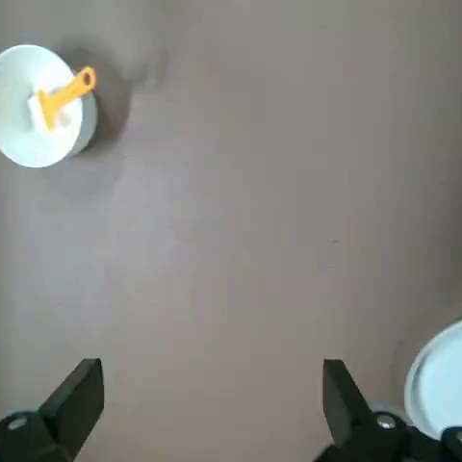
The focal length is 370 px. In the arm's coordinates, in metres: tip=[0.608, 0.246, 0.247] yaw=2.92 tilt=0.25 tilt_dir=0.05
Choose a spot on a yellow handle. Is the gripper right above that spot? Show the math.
Yellow handle: at (84, 82)
Spot straight below the gripper: (283, 244)
Gap right in the image ≈ -0.179 m
Gap up in the image ≈ 0.158 m
Image right, in the arm's axes = (cos(yaw), sin(yaw)) = (cos(2.92), sin(2.92)) = (-0.976, 0.220)
Image up, in the arm's axes = (-sin(yaw), cos(yaw)) = (-0.220, -0.976)
Move = gap right × image right + gap up × image up = -0.179 × (-0.976, 0.220) + 0.158 × (-0.220, -0.976) = (0.140, -0.194) m
Goal = tip + move = (0.608, 0.246) + (0.140, -0.194) = (0.748, 0.052) m
Distance to move = √(0.140² + (-0.194)²) = 0.239 m
Lined up (within 0.02 m)? 0.239 ≥ 0.02, so no
